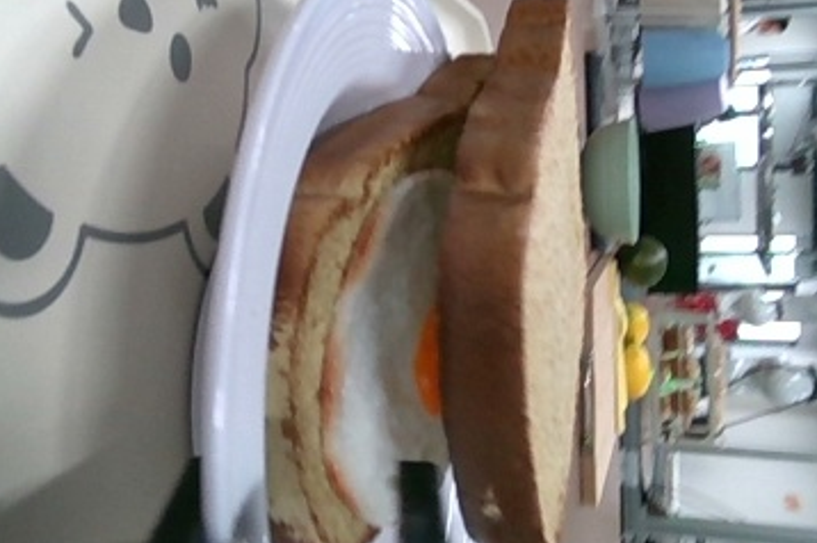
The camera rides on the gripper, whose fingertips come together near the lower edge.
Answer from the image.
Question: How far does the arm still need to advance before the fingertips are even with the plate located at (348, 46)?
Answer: 5.4 cm.

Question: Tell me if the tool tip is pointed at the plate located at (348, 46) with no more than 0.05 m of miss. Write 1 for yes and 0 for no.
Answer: 0

